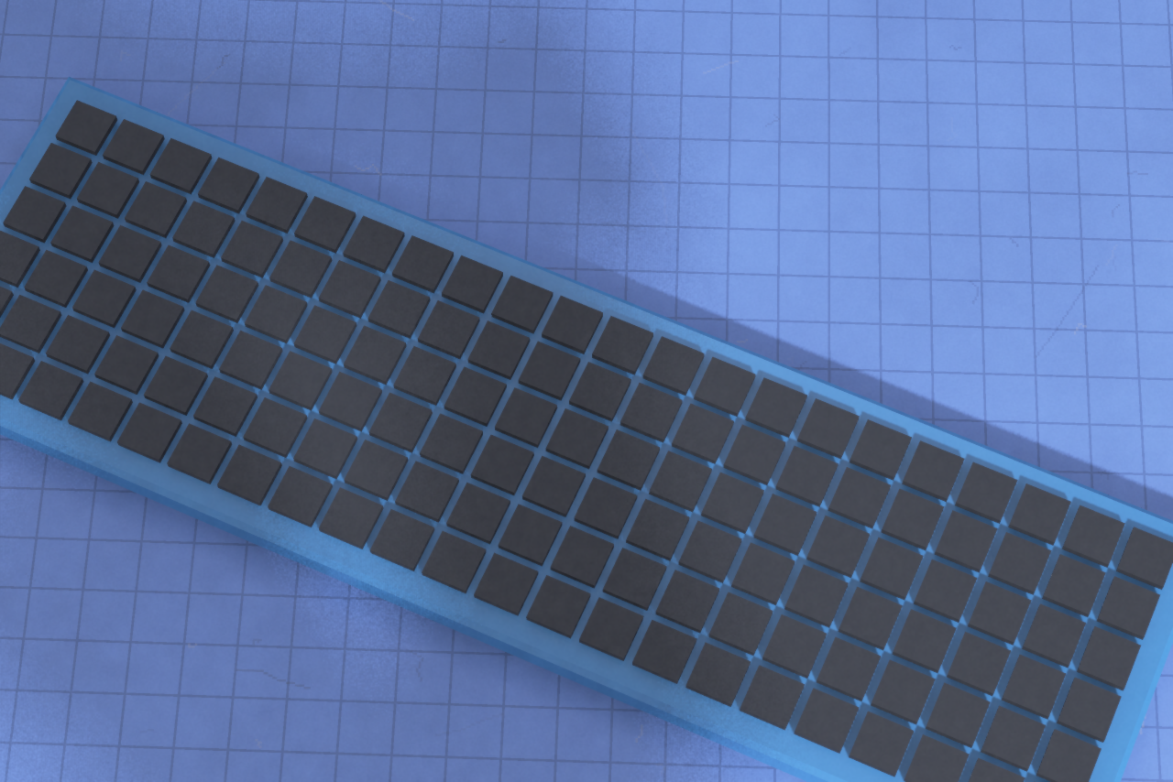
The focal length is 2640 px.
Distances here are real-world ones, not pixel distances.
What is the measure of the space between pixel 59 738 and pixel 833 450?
0.898 ft

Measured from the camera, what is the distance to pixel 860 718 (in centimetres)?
85.3

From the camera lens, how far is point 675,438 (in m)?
0.889

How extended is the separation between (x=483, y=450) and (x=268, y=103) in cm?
16.6

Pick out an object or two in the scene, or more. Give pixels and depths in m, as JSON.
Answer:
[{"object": "keyboard", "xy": [565, 468], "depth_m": 0.885}]

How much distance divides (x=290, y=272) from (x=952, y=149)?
0.242m

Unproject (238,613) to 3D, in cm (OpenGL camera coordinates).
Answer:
(-11.6, -7.4, -88.3)

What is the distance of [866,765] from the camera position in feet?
2.778

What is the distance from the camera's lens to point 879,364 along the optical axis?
3.013 ft

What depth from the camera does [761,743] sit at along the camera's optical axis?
2.788ft

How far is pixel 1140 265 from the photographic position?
3.061ft

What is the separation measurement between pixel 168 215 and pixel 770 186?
8.43 inches

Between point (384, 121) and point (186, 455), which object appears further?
point (384, 121)

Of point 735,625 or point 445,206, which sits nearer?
point 735,625

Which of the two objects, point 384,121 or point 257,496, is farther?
point 384,121

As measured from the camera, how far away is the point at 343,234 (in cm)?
92.1

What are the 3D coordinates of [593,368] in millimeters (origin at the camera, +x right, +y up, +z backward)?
(2, 8, -900)

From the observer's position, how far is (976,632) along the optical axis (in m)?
0.864
